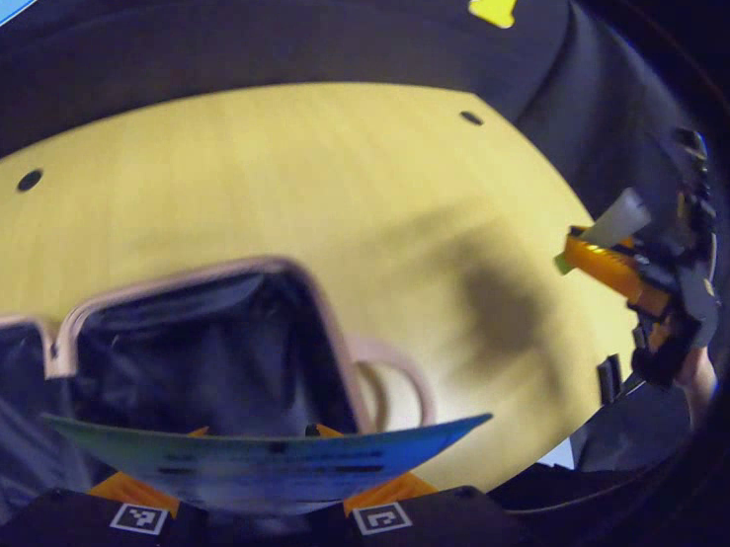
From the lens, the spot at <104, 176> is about 0.30 m away.
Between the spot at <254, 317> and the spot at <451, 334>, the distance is 0.21 m.
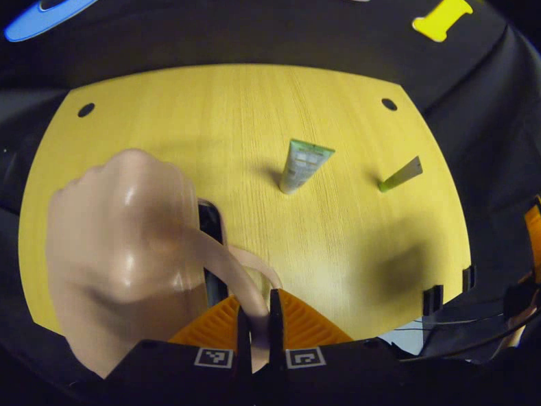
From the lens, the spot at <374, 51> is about 0.40 m away.
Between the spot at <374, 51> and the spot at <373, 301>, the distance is 0.66 m.
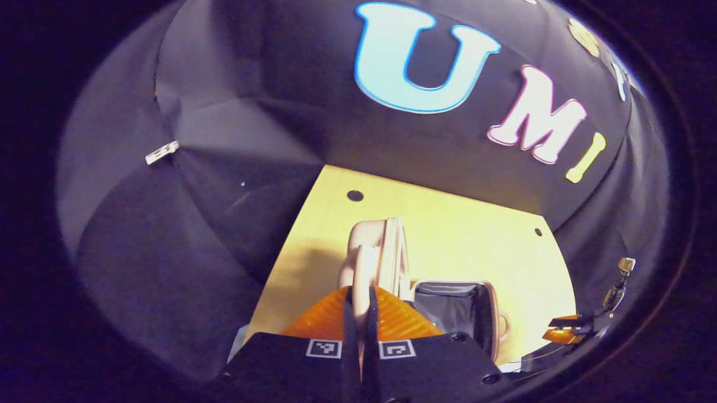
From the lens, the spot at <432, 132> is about 0.50 m away.
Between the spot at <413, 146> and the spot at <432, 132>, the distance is 0.08 m.
